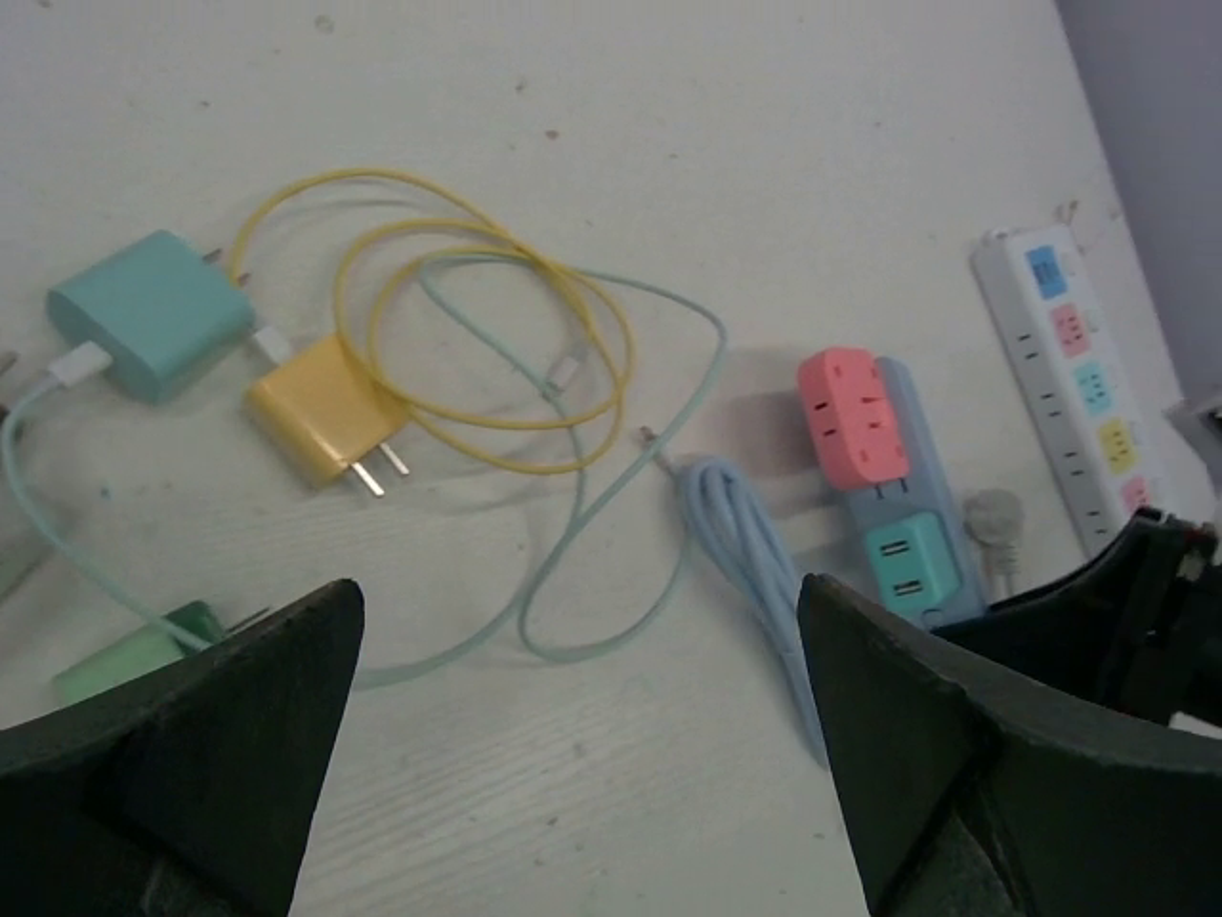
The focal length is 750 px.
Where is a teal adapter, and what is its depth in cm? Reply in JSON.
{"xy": [163, 310], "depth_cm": 23.7}
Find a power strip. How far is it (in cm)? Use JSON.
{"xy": [1033, 277], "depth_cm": 48.5}
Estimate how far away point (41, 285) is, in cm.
25.0
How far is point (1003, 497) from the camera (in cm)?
43.8
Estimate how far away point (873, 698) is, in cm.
10.7
